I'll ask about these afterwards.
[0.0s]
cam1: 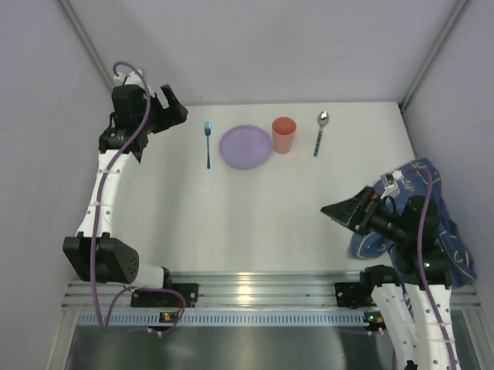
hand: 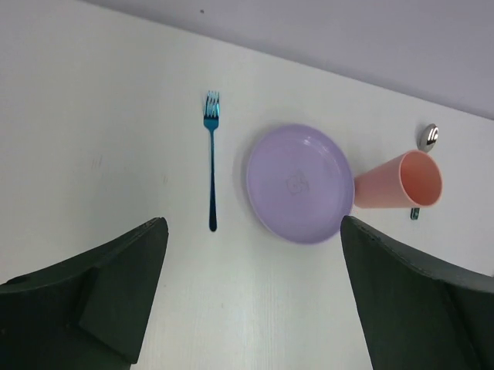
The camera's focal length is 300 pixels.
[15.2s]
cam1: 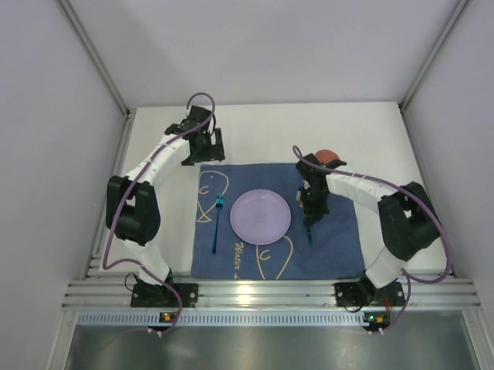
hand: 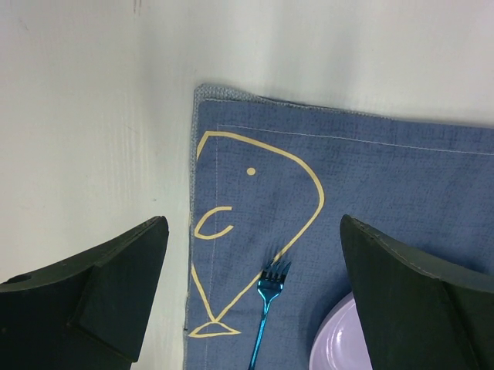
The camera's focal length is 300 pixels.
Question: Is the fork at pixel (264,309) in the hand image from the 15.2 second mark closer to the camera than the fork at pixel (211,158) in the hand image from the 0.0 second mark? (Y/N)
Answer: Y

